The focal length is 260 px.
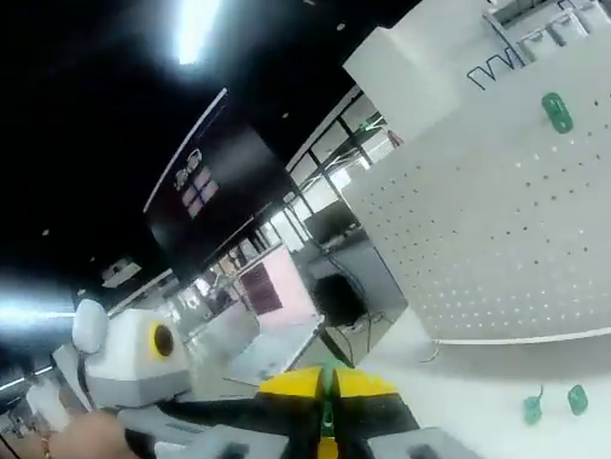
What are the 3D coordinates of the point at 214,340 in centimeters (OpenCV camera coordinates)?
(-163.6, 190.5, 399.9)

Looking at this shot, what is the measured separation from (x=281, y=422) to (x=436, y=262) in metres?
0.374

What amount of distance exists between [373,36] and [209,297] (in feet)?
17.283

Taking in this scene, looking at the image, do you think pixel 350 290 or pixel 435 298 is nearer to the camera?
pixel 435 298

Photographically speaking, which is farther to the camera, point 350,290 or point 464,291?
point 350,290

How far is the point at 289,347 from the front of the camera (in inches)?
24.91

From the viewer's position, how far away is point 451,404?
0.277m

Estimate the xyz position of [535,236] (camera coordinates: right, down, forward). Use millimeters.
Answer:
(279, 2, 218)

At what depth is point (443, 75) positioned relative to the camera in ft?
6.574

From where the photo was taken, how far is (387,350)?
53.5 centimetres

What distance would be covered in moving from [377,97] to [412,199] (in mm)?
2757

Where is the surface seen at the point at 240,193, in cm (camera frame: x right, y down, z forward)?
(-16.1, -9.0, 62.0)

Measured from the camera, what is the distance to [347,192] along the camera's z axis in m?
0.446

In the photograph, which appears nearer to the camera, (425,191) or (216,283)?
(425,191)

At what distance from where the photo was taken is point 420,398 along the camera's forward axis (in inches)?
13.12

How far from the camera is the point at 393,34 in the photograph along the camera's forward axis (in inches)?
83.49

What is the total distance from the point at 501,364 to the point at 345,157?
14.169 ft

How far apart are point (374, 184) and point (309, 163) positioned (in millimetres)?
4880

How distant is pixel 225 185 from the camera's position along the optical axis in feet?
2.083

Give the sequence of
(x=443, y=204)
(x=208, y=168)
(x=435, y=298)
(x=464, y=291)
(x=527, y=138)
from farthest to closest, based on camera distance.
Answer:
1. (x=208, y=168)
2. (x=435, y=298)
3. (x=464, y=291)
4. (x=443, y=204)
5. (x=527, y=138)

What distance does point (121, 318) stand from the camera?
12.4 cm

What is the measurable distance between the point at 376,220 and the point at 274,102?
3.073 m

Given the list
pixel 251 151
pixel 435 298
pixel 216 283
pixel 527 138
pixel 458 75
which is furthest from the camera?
pixel 216 283
